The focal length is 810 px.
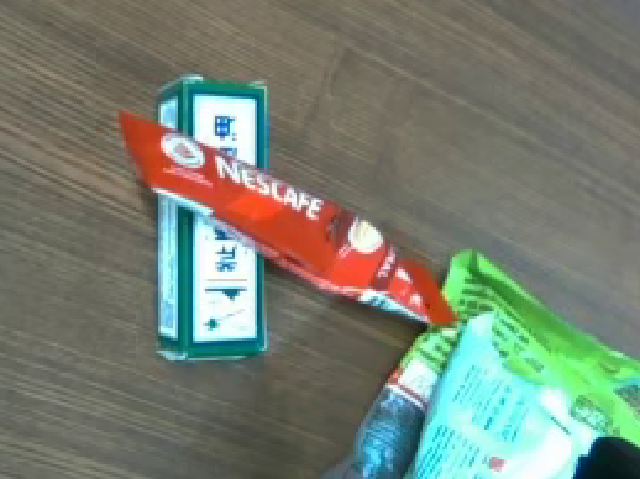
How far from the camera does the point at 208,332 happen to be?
0.884 feet

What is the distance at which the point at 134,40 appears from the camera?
0.937ft

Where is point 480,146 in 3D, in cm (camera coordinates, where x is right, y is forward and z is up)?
(6.7, 36.2, 4.1)

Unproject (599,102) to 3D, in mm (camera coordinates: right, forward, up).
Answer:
(127, 395, 64)

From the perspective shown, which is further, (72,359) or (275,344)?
(275,344)

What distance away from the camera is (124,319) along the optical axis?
285 millimetres

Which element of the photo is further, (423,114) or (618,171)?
(618,171)

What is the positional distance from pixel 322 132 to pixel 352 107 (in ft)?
0.057

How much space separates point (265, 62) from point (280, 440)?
0.482ft

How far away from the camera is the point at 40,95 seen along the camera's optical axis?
26.9 centimetres

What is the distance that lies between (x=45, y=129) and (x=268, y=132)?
87mm

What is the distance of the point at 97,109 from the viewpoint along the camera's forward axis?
279 millimetres

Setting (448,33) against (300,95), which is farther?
(448,33)

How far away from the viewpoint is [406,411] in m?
0.323

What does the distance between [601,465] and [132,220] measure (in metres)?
0.215

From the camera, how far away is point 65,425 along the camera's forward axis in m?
0.275

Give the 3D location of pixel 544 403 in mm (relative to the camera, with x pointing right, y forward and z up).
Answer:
(79, 312, -59)

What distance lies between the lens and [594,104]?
394 millimetres

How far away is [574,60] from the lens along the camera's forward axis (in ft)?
1.273

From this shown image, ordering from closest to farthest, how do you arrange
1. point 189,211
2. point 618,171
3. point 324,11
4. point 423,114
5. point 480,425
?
point 189,211, point 480,425, point 324,11, point 423,114, point 618,171

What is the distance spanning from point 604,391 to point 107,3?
258 millimetres

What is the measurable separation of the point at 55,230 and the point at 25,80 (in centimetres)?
5.4

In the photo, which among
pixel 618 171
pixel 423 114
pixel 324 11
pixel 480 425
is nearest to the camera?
pixel 480 425
